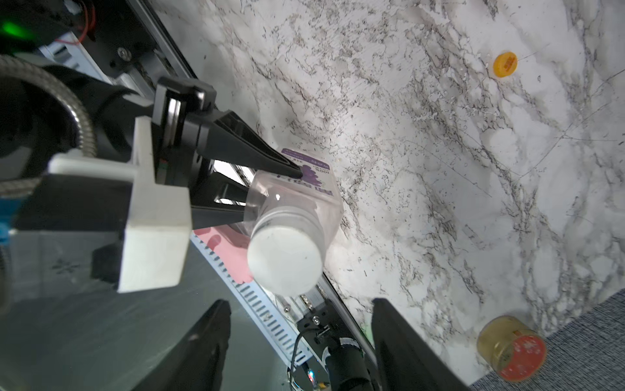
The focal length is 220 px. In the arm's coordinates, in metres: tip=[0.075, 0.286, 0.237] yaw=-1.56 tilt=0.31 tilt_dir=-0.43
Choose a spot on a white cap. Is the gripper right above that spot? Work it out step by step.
White cap: pixel (287, 249)
Where the gripper would land: (298, 273)
Error right in the picture: about -0.007 m
Error up in the picture: about 0.015 m
Picture right, in the arm's axes = (cos(yaw), sin(yaw)) = (cos(-1.56), sin(-1.56)) = (0.011, -1.000)
Picture up, in the arm's axes = (-sin(yaw), cos(yaw)) = (1.000, 0.011)
Move = error right * picture right + error up * picture up = -0.007 * (0.011, -1.000) + 0.015 * (1.000, 0.011) = (0.015, 0.007) m
Goal = tip + move = (0.075, 0.286) + (0.015, 0.007) = (0.090, 0.293) m
Distance to move = sqrt(0.015^2 + 0.007^2) = 0.017 m
Lined up (within 0.02 m)? 0.017 < 0.02, so yes
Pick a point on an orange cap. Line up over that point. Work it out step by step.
Orange cap: pixel (504, 65)
Where the gripper would land: (298, 273)
Error right in the picture: about 0.315 m
Error up in the picture: about 0.173 m
Picture right, in the arm's axes = (cos(yaw), sin(yaw)) = (cos(-1.56), sin(-1.56)) = (0.011, -1.000)
Picture up, in the arm's axes = (-sin(yaw), cos(yaw)) = (1.000, 0.011)
Move = error right * picture right + error up * picture up = 0.315 * (0.011, -1.000) + 0.173 * (1.000, 0.011) = (0.176, -0.313) m
Goal = tip + move = (0.075, 0.286) + (0.176, -0.313) = (0.251, -0.027) m
Distance to move = sqrt(0.176^2 + (-0.313)^2) = 0.359 m
Already lined up (within 0.02 m)? 0.359 >= 0.02, so no
